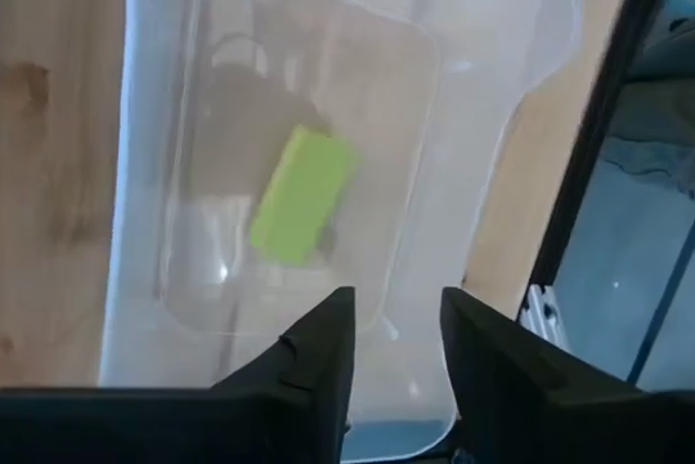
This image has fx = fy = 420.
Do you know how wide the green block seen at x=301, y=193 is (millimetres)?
36 mm

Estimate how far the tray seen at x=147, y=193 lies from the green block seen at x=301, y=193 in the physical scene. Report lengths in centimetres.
7.0 cm

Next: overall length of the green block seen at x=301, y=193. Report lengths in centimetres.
7.1 cm

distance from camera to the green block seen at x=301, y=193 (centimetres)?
20.8 cm

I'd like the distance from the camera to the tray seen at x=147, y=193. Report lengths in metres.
0.186 m

